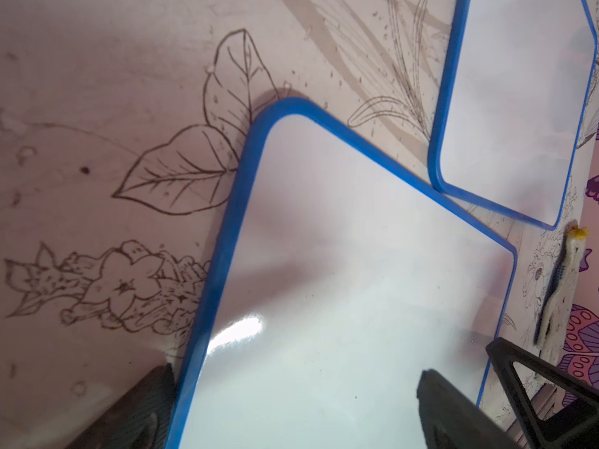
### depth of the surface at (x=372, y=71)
5.0 inches.

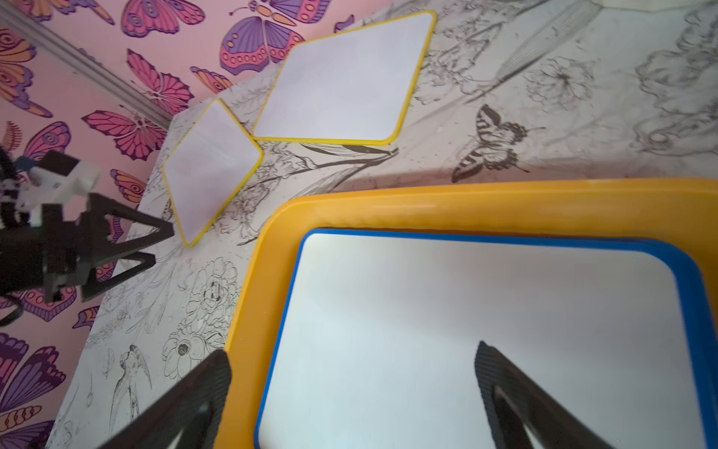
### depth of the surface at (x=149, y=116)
27.6 inches.

